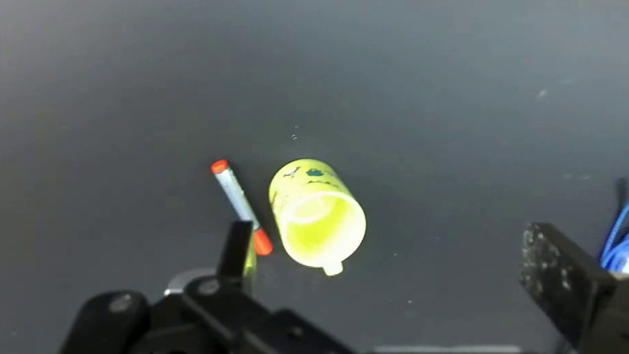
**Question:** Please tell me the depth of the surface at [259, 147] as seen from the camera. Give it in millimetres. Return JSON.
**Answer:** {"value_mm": 555}

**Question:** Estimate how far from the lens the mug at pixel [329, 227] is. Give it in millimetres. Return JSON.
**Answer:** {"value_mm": 562}

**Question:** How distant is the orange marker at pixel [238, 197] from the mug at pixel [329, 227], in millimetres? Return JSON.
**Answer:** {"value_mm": 108}

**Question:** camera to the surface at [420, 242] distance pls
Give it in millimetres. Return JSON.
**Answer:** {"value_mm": 658}

